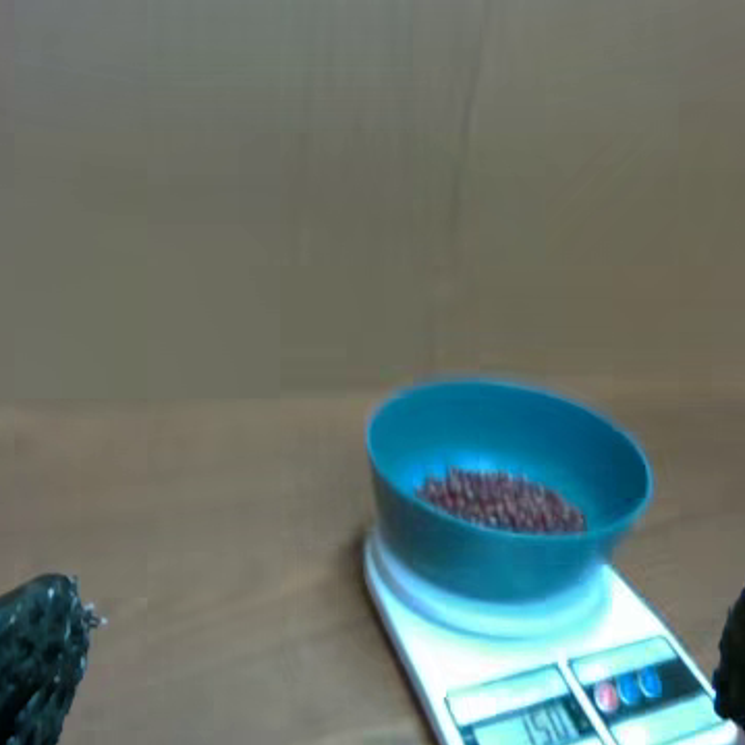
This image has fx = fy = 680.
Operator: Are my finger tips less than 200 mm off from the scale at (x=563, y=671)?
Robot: no
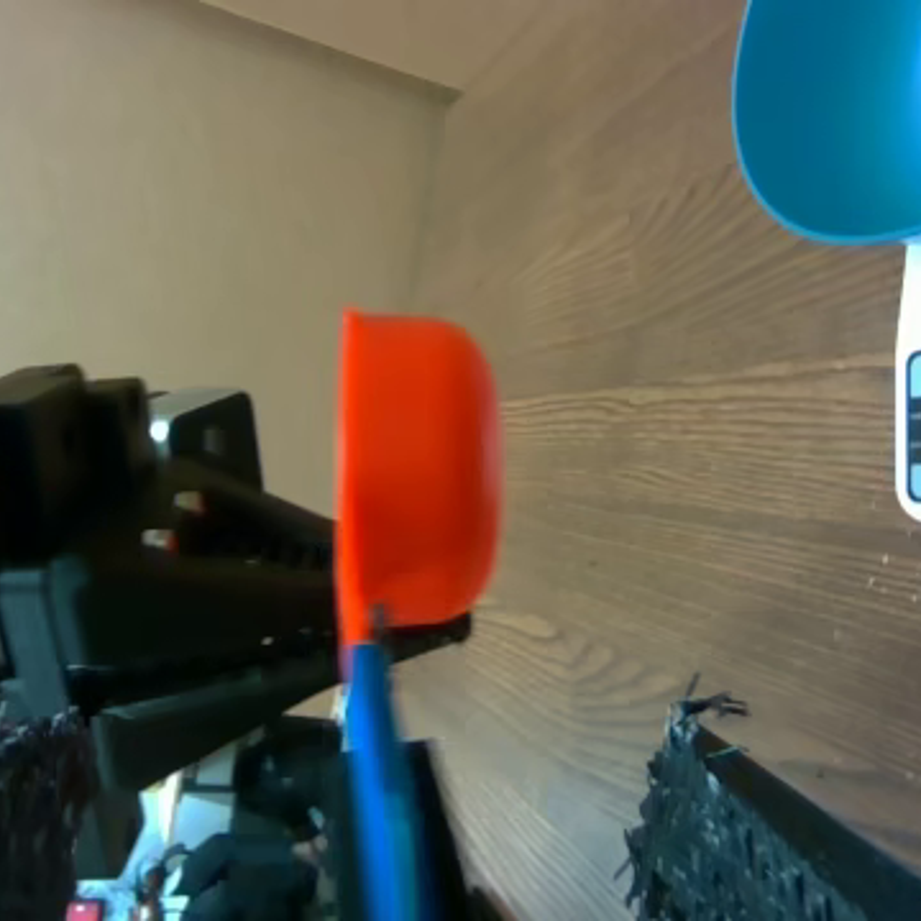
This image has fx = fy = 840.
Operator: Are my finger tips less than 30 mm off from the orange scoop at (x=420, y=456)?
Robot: no
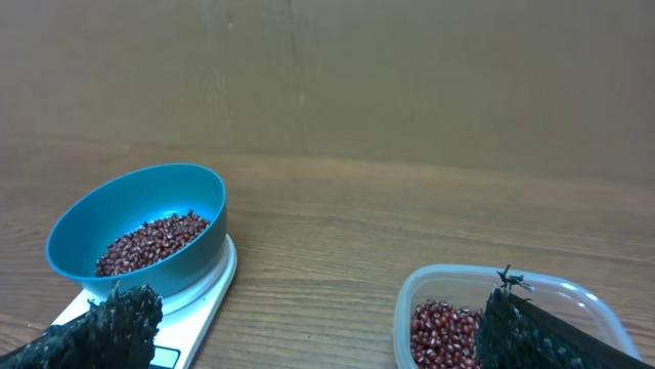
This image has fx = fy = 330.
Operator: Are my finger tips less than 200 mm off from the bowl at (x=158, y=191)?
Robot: no
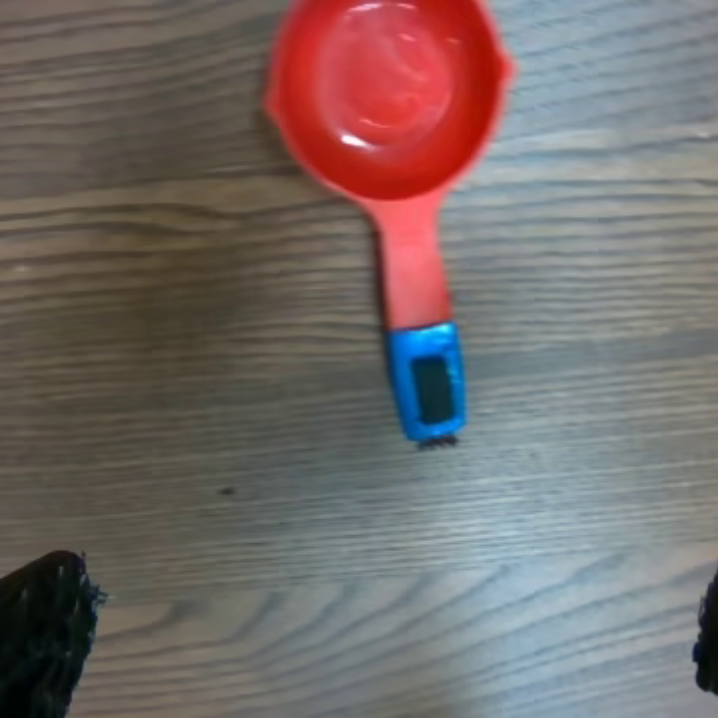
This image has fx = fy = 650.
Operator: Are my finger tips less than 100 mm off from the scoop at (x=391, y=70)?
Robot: no
